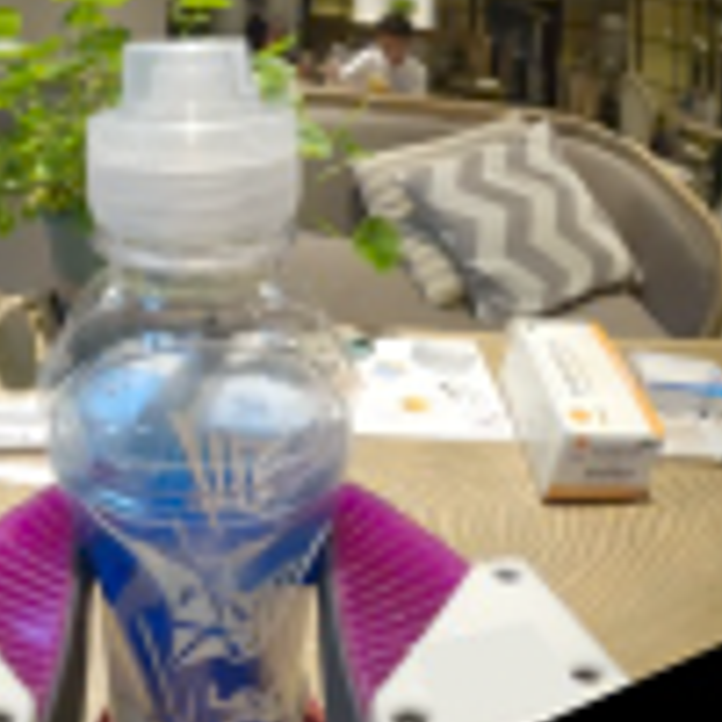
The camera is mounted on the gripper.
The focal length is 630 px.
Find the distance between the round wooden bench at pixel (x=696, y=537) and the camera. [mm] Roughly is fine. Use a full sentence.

Seen from the camera, the round wooden bench at pixel (x=696, y=537) lies at a depth of 350 millimetres.

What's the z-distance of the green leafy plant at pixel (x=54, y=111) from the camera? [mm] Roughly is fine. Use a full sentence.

Seen from the camera, the green leafy plant at pixel (x=54, y=111) lies at a depth of 376 millimetres.

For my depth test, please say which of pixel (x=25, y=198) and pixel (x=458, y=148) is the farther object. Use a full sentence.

In this photo, of pixel (x=25, y=198) and pixel (x=458, y=148), the more distant one is pixel (x=458, y=148).

